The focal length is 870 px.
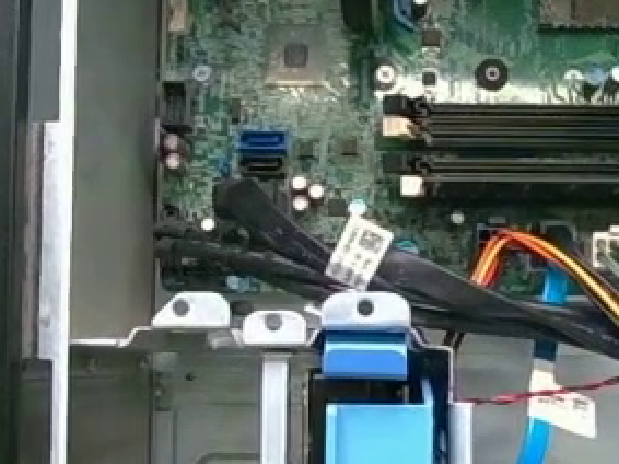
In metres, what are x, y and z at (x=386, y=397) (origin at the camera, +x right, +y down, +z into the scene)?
(0.015, 0.033, 0.169)

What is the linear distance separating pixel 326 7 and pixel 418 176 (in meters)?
0.077

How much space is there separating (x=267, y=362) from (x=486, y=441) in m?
0.166

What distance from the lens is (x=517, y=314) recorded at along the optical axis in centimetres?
24.6

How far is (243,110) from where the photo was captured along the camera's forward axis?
1.056 ft

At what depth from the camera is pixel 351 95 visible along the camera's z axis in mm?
321

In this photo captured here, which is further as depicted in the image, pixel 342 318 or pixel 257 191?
pixel 257 191

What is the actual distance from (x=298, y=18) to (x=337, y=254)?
118 millimetres

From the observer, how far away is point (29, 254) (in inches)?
6.41

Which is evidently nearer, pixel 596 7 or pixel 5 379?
pixel 5 379

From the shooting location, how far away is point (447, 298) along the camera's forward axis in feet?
0.796

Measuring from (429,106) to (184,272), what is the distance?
103 mm

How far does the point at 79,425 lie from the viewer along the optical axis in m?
0.243

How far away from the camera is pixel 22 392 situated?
158mm

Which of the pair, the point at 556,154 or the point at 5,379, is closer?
the point at 5,379

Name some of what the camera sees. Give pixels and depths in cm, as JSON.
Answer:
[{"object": "disk", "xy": [375, 454], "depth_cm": 16.5}]

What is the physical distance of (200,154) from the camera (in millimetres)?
321

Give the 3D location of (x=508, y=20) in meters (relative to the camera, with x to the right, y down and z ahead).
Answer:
(0.073, -0.076, 0.320)
